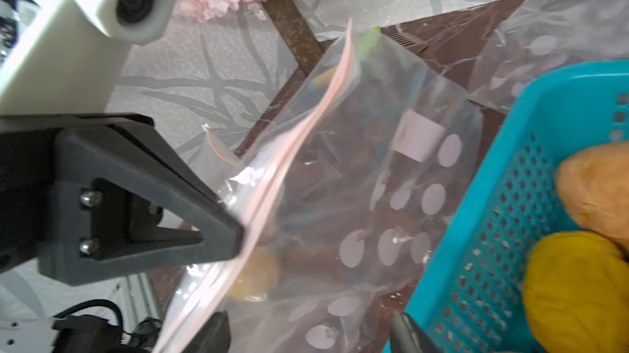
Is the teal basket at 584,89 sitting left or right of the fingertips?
Pretty sure it's right.

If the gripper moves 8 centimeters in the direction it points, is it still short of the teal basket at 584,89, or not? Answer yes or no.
yes

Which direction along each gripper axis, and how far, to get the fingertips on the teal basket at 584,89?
It's 19.6 centimeters to the right, 4.7 centimeters up and 13.7 centimeters forward.

